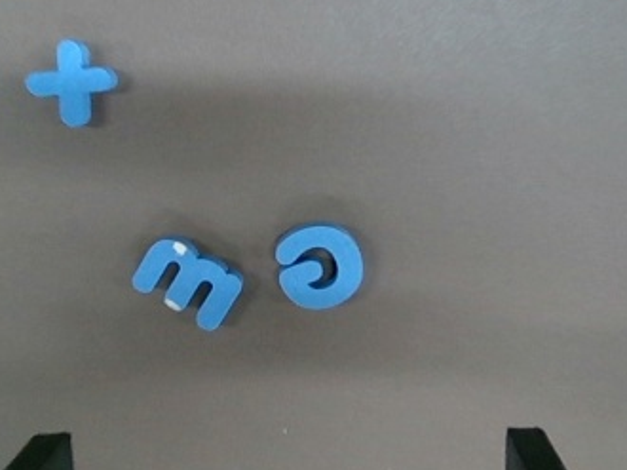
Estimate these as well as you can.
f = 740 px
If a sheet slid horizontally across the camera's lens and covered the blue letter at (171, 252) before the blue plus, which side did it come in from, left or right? right
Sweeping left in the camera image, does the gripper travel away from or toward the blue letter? toward
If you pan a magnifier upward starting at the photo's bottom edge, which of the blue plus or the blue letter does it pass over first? the blue letter
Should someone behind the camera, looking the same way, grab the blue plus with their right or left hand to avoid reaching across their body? left
